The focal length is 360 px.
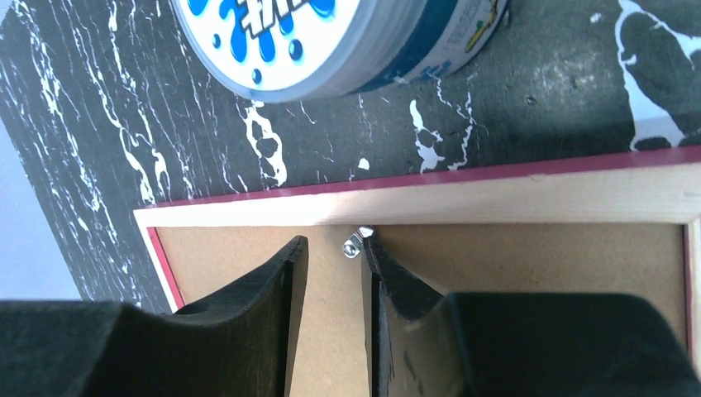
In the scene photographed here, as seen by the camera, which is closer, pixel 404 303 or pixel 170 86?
pixel 404 303

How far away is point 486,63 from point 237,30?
3.05 inches

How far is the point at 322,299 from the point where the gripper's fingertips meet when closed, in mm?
52

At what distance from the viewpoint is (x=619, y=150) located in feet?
0.331

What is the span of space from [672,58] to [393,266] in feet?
0.291

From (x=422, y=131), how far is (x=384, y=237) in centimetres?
4.5

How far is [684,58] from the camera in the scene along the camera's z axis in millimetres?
87

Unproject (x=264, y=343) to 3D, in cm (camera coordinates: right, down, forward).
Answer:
(-2.0, 3.2, 8.1)

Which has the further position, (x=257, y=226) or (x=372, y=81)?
(x=257, y=226)

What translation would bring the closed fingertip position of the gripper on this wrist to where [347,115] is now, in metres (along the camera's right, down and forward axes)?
(0.006, -0.055, 0.003)

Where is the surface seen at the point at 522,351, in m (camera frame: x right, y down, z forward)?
(0.015, 0.013, 0.031)

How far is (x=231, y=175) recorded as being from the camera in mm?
218

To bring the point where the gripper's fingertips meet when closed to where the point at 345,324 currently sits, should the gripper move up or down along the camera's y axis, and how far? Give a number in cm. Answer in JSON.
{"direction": "down", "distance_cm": 4.6}

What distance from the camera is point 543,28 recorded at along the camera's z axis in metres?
0.102

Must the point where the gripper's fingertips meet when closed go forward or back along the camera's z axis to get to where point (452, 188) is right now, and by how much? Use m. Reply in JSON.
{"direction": "back", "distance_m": 0.030}

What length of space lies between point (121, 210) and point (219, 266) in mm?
172

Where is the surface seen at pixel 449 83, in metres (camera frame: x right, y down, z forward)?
(0.034, -0.041, 0.123)

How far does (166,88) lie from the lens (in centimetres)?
23.1

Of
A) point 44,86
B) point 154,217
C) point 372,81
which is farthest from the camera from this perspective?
point 44,86

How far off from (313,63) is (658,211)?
92 mm

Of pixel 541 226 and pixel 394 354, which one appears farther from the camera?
pixel 541 226

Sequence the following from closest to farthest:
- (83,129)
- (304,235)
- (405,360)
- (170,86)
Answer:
(405,360)
(304,235)
(170,86)
(83,129)

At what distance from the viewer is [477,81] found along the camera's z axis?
4.63 inches

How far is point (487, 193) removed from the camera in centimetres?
11.3

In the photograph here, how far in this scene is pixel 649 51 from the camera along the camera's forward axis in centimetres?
9.1

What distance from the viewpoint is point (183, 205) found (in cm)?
24.2

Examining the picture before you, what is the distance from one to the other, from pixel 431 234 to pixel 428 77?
0.184 feet
